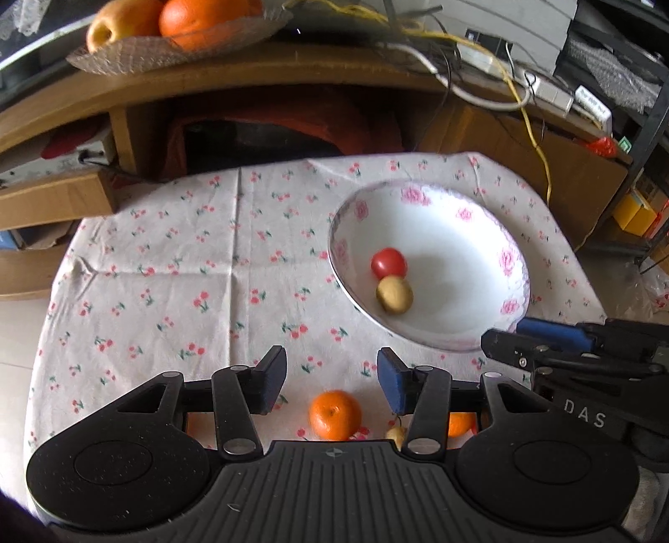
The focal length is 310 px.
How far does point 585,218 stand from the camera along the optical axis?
48.8 centimetres

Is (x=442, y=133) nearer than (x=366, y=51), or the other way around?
(x=366, y=51)

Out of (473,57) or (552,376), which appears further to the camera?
(473,57)

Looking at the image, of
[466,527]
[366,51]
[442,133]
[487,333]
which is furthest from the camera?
[442,133]

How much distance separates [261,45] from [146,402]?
36.5 cm

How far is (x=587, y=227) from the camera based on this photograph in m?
0.51

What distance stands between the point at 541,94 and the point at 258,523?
25.26 inches

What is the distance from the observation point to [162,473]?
0.154 ft

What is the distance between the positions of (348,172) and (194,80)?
19.8 centimetres

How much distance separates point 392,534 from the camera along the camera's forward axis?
3.7 centimetres

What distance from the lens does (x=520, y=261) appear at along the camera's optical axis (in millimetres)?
258

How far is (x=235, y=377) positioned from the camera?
3.76 inches

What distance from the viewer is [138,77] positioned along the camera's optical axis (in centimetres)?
20.5

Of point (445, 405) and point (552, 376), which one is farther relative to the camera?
point (552, 376)

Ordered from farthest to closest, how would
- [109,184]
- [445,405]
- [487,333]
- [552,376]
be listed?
[109,184] → [487,333] → [552,376] → [445,405]

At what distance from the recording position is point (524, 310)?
22.4 cm

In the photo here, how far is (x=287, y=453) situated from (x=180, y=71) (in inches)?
12.08

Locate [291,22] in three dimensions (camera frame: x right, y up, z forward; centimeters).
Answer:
(-5.5, 33.9, 30.0)

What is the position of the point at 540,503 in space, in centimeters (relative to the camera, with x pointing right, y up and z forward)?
(3.8, -4.1, 3.6)

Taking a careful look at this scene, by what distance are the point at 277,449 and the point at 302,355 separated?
0.540 feet

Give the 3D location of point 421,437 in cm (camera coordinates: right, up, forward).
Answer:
(2.0, -3.6, 6.4)

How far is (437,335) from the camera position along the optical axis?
0.23 metres

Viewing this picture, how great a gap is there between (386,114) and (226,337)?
1.515 feet
